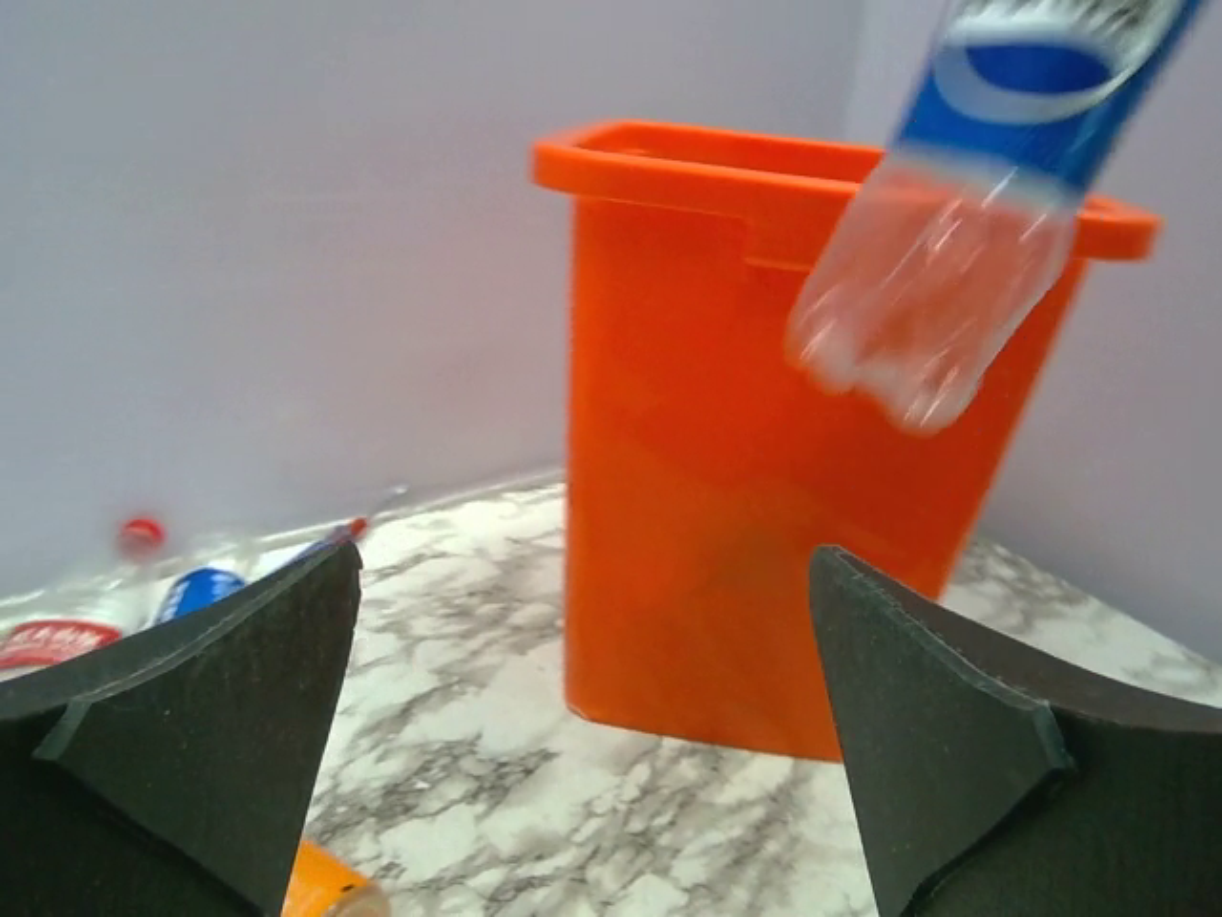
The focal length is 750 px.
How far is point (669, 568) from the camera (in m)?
0.457
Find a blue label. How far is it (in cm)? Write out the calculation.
Position in the image: (1033, 85)
Opposite edges: (938, 46), (1141, 97)
Span in pixels = √((1141 - 938)² + (97 - 46)²) = 209 px
True span ≈ 4.8 cm
Depth = focal length · true span / span in pixels = 750 · 4.8 / 209 = 17.2 cm
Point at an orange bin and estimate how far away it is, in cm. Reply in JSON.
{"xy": [715, 467], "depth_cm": 41.6}
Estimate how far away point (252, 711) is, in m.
0.105
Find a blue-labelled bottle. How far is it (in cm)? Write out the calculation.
Position in the image: (951, 239)
Opposite edges: (898, 131), (1073, 225)
Span in pixels = √((1073 - 898)² + (225 - 131)²) = 199 px
True span ≈ 4.9 cm
Depth = focal length · true span / span in pixels = 750 · 4.9 / 199 = 18.5 cm
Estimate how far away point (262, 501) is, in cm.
68.9
